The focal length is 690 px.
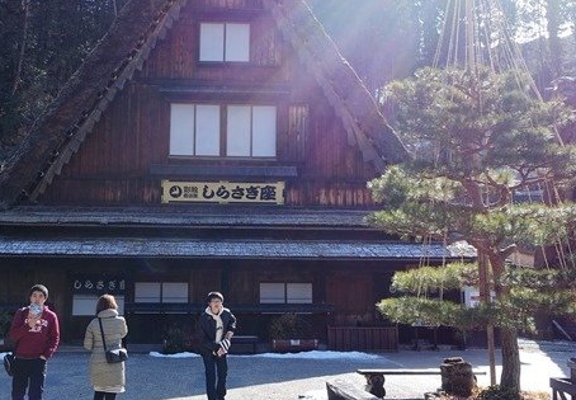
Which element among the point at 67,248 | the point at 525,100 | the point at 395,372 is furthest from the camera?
the point at 67,248

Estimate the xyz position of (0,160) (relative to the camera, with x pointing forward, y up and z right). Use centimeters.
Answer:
(3478, 205, -1503)

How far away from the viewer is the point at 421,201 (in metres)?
8.80

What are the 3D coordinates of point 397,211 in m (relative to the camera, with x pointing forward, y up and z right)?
(8.52, -0.13, 1.33)

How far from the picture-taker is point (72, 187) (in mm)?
17128

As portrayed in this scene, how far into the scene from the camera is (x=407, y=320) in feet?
27.9

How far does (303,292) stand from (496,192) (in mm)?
8520

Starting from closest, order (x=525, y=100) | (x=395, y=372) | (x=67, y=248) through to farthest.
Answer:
(x=525, y=100), (x=395, y=372), (x=67, y=248)

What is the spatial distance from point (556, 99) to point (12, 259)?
1233 centimetres

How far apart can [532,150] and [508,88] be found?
971mm

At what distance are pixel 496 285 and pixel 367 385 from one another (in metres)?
2.43

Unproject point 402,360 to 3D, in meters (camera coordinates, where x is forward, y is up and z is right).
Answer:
(15.02, -3.39, 2.42)

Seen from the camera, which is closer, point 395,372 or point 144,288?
point 395,372

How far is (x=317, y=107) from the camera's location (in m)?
18.3

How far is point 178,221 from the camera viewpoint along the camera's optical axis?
16.8 metres

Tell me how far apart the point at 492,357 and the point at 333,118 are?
10.2 metres

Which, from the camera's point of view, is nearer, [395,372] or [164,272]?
[395,372]

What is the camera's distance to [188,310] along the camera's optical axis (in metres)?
16.2

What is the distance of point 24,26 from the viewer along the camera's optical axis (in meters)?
34.0

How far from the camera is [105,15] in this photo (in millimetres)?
36148

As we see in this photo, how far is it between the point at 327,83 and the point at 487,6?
258 inches

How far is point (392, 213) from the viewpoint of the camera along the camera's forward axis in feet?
28.0
